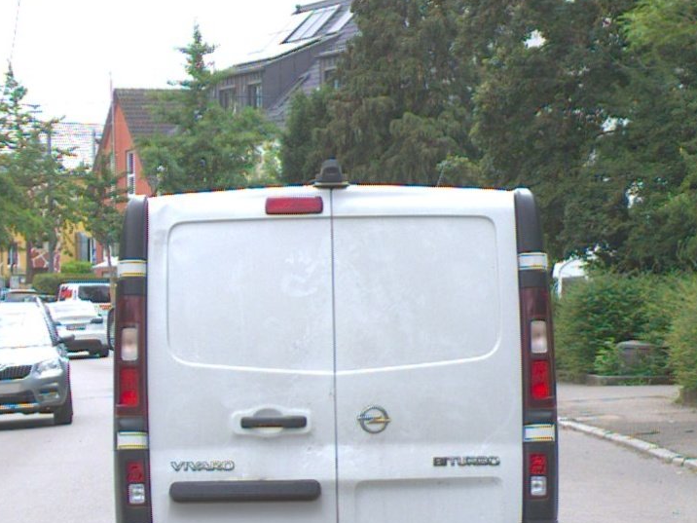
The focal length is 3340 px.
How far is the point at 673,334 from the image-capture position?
5310cm

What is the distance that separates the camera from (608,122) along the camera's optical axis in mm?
60448

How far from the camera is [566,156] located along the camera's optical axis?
58.4m

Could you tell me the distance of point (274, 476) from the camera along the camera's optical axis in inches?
520

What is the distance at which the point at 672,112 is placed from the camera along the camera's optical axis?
55718 mm

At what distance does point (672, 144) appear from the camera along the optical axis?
5552 cm

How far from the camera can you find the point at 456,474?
13.2 metres

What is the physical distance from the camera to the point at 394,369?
1321 cm

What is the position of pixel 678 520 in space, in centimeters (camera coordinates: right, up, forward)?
(216, -169, 2190)

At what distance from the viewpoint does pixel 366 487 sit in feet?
43.2
